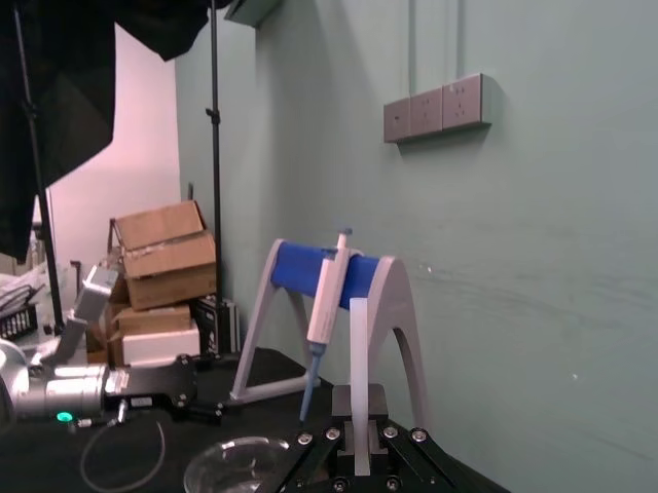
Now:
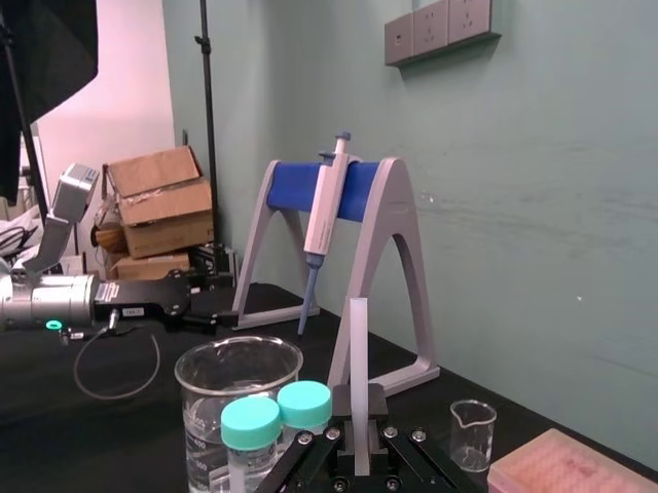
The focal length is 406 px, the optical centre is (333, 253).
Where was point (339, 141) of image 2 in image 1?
[341, 235]
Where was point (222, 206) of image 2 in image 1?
[225, 260]
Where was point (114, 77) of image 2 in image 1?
[125, 135]
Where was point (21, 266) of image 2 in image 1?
[38, 362]
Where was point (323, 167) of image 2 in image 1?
[326, 261]
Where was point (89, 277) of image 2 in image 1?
[102, 367]
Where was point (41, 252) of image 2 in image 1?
[59, 348]
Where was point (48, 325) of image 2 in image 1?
[59, 417]
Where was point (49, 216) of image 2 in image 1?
[70, 315]
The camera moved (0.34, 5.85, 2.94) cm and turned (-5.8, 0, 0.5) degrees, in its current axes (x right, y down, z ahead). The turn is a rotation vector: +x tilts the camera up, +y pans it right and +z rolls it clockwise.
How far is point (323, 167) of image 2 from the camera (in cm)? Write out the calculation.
In image 1: (326, 261)
Lens distortion: small
Without the rotation = (326, 261) rotated by (5.8, 0, -0.5) degrees = (326, 220)
Disparity in y = 220 - 167 = 53 px
Pixels from centre = 220 - 253 = -33 px
Depth = (focal length * move down - pixels from centre * move ahead) / disparity = (406 * 5.85 - (-33) * 2.94) / 53 = (2375.1 - (-97.02)) / 53 = 2472.12 / 53 = 46.6 cm
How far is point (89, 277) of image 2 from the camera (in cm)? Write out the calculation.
In image 1: (102, 367)
Lens distortion: small
Without the rotation = (102, 367) rotated by (5.8, 0, -0.5) degrees = (108, 326)
Disparity in y = 326 - 277 = 49 px
Pixels from centre = 326 - 253 = 73 px
Depth = (focal length * move down - pixels from centre * move ahead) / disparity = (406 * 5.85 - 73 * 2.94) / 49 = (2375.1 - 214.62) / 49 = 2160.48 / 49 = 44.1 cm
